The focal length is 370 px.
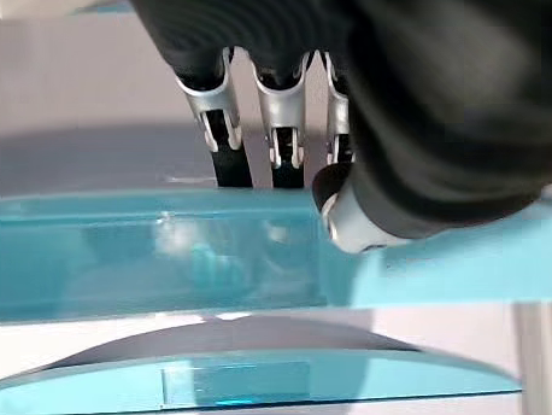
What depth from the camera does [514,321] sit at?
222mm

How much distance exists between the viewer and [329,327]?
0.719ft

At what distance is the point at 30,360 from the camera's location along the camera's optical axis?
0.699 ft

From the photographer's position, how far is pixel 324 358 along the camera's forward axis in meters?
0.212

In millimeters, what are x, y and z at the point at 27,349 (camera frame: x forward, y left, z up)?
(216, 142, -82)

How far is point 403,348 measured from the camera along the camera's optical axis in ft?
0.685

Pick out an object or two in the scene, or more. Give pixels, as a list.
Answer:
- blue lip (142, 263)

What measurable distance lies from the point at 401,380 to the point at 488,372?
58mm

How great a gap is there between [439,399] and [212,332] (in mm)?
145

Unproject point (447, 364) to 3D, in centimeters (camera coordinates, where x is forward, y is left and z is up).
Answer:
(21.0, -10.6, -9.6)

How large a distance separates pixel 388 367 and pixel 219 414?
0.103 m

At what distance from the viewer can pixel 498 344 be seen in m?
0.218

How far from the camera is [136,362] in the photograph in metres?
0.202

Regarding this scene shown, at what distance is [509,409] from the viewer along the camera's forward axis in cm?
20.7

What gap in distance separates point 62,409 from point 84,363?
0.031 meters
